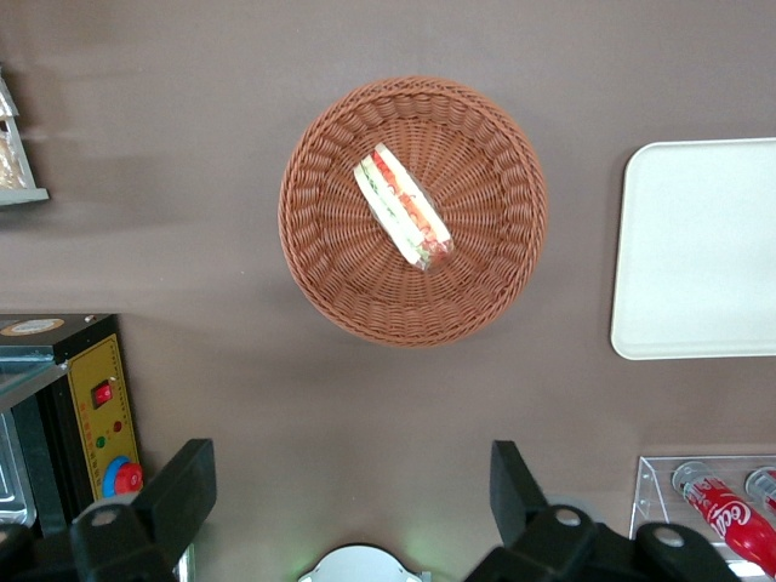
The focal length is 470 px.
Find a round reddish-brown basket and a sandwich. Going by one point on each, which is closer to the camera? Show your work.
Round reddish-brown basket: pixel (326, 241), depth ≈ 56.3 cm
Sandwich: pixel (403, 205), depth ≈ 47.0 cm
Comparison: 47.0 < 56.3
Answer: sandwich
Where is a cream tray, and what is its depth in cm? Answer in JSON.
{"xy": [696, 249], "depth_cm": 56.7}
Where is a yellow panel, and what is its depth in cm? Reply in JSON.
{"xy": [95, 427], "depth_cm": 54.6}
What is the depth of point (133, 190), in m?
0.562
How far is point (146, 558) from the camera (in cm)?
8.6
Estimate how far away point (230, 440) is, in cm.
64.6
